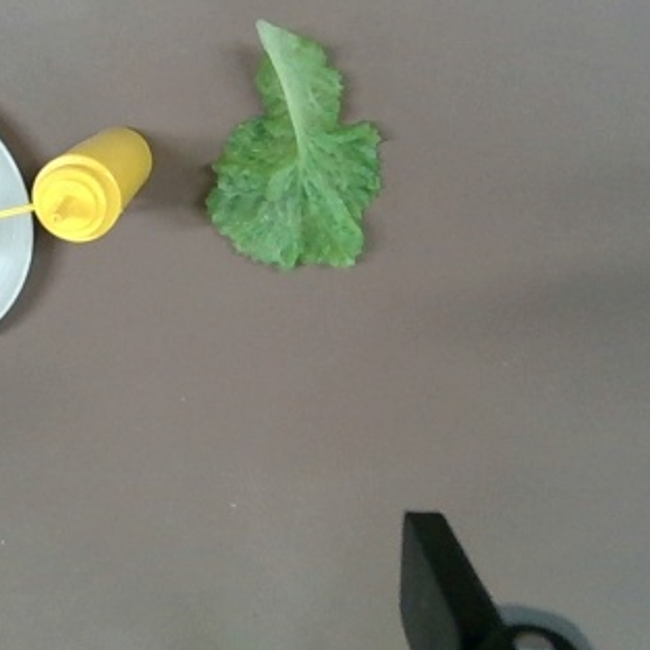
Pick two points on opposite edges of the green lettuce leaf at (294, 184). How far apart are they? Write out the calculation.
Physical size ~ 13.8 cm
Endpoints: (270, 262), (331, 68)
Apparent size = sqrt((331 - 270)**2 + (262 - 68)**2) = 203 px
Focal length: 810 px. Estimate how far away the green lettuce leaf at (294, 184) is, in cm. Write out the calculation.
Depth = focal length * physical size / apparent size = 810 * 13.8 / 203 = 55.1 cm
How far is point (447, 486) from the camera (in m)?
0.606
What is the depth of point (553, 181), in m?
0.544
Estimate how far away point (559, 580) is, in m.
0.620
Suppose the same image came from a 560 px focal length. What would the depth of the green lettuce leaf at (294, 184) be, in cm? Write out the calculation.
Depth = focal length * physical size / apparent size = 560 * 13.8 / 203 = 38.1 cm
